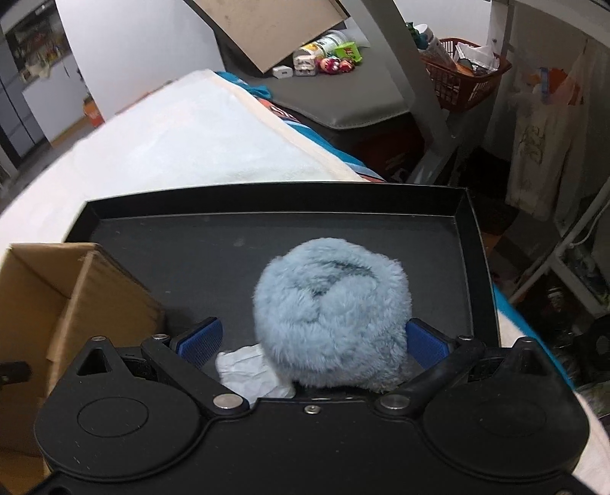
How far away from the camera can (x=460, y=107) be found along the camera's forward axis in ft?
1.210

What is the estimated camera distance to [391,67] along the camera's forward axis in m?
0.305

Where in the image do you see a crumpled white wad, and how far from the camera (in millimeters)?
(248, 371), 153 millimeters

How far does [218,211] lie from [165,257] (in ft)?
0.224

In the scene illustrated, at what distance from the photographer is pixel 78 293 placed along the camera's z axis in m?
0.109

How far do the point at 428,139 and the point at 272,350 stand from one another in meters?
0.501

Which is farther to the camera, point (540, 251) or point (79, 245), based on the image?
point (540, 251)

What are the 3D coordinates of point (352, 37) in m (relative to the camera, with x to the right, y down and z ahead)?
(0.102, -0.567, 0.581)

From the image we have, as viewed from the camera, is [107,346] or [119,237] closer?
[107,346]

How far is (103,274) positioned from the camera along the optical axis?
0.416ft

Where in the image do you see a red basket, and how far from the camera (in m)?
(464,79), 0.316 m

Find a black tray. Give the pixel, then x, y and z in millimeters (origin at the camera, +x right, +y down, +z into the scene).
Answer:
[266, 251], at (-38, -2, 232)

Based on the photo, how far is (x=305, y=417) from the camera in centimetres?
5.2

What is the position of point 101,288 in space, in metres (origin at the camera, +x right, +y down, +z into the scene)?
(-0.117, 0.020, 0.125)

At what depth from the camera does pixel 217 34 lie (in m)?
0.458

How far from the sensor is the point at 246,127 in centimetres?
34.7

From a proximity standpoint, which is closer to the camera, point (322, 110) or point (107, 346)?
point (107, 346)

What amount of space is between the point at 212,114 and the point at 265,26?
0.331 m

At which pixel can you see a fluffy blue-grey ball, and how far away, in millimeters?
(331,324), 123 millimeters

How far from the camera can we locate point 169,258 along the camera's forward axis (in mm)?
240

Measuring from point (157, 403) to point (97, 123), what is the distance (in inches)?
90.19
